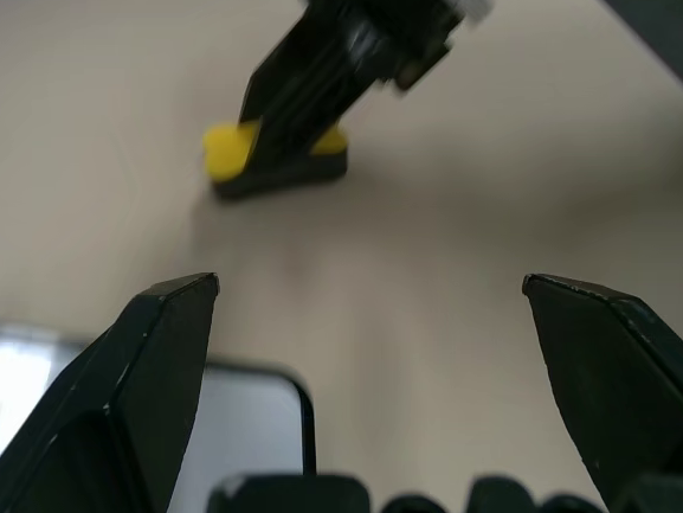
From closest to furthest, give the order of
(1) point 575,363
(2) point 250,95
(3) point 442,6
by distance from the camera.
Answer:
(1) point 575,363, (3) point 442,6, (2) point 250,95

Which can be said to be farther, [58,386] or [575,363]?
[575,363]

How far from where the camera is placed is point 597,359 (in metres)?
0.077

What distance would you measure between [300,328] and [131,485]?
130 millimetres

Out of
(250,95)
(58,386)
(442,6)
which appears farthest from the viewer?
(250,95)

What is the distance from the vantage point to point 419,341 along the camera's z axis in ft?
0.613

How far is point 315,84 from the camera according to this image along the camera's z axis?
7.34 inches

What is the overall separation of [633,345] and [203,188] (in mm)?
218

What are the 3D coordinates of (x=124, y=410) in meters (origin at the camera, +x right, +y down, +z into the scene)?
(-0.028, 0.020, 0.060)

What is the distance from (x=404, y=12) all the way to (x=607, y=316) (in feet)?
0.433

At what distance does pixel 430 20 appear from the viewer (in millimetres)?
166

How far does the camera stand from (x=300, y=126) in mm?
202

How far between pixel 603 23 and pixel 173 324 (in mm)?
357

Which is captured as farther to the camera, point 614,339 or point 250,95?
point 250,95

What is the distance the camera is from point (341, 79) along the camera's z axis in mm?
184

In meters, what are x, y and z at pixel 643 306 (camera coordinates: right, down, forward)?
(0.048, 0.008, 0.074)

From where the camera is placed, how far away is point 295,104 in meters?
0.194

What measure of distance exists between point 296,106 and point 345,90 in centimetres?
2.1

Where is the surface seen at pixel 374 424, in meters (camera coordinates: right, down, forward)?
(0.012, 0.061, 0.169)

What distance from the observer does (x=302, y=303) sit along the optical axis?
20.0 cm

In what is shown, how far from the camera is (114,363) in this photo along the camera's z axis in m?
0.063

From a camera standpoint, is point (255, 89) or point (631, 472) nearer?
point (631, 472)

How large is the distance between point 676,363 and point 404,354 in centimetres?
12.4
